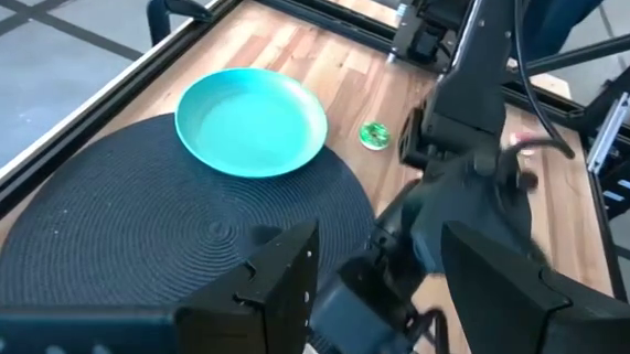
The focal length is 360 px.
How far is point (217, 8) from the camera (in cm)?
65.1
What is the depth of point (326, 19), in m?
0.72
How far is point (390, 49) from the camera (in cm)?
72.9
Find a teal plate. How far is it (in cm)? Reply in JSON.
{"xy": [251, 117], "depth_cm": 52.8}
